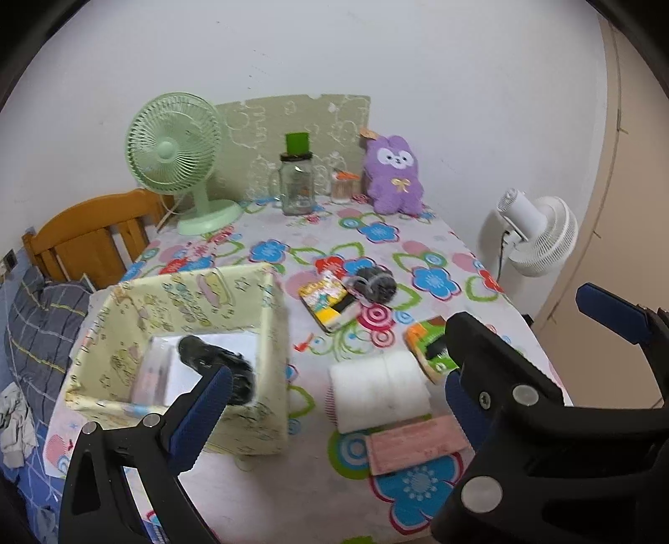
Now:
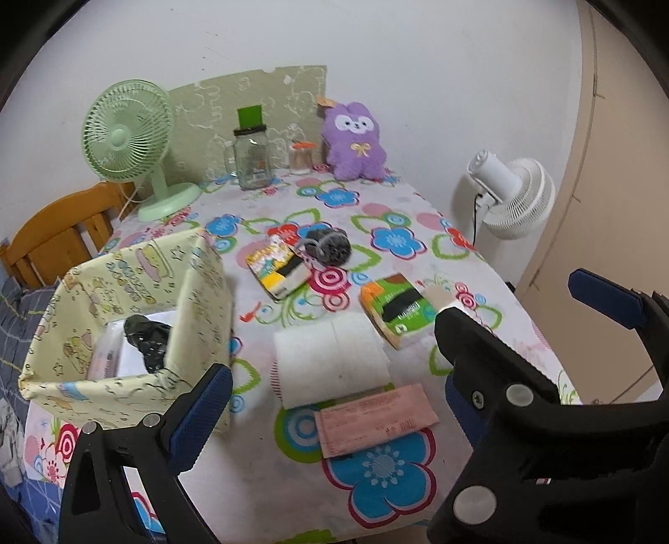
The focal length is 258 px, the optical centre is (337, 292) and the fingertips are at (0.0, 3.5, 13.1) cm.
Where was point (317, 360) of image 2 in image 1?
[370, 392]
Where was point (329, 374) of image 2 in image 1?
[380, 405]
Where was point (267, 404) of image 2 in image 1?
[321, 427]
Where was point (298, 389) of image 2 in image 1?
[353, 417]
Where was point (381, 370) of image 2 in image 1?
[424, 403]
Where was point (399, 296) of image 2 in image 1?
[441, 337]
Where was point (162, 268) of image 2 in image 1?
[223, 295]
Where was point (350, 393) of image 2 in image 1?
[396, 421]
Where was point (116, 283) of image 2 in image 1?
[170, 303]
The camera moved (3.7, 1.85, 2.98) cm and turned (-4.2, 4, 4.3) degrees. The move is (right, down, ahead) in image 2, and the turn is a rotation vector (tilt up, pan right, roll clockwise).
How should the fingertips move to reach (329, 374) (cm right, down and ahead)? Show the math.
In image 1: (380, 405)
Lens distortion: too large to triangulate
Depth ~ 19.6 cm
Right of the camera ~ -0.6 cm
Down from the camera ~ 6.4 cm
From the fingertips = (right, down, depth) - fingertips = (-0.6, 6.4, 19.6) - (0.0, 3.5, 13.1) = (-0.6, 2.9, 6.5) cm
If I closed now, would that point be between the fingertips? no
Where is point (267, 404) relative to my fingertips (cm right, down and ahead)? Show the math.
In image 1: (321, 427)
Lens distortion: too large to triangulate
Depth ~ 19.4 cm
Right of the camera ~ -5.8 cm
Down from the camera ~ 9.2 cm
From the fingertips = (right, down, depth) - fingertips = (-5.8, 9.2, 19.4) - (0.0, 3.5, 13.1) = (-5.8, 5.7, 6.3) cm
If I closed now, would that point be between the fingertips? no
